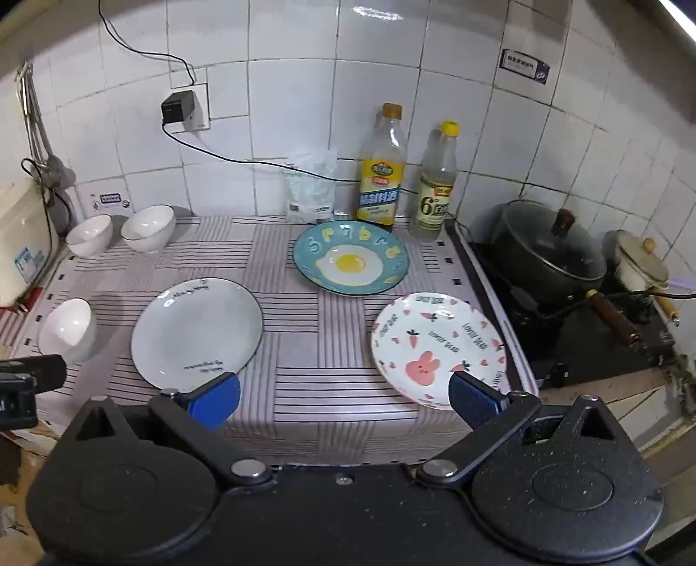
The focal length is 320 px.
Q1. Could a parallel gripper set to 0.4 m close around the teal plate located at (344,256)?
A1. yes

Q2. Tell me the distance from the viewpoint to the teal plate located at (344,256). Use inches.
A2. 22.5 in or so.

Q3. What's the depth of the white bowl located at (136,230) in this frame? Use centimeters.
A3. Somewhere near 55.4 cm.

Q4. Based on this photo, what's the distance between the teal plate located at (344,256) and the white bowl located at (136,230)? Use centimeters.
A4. roughly 42.9 cm

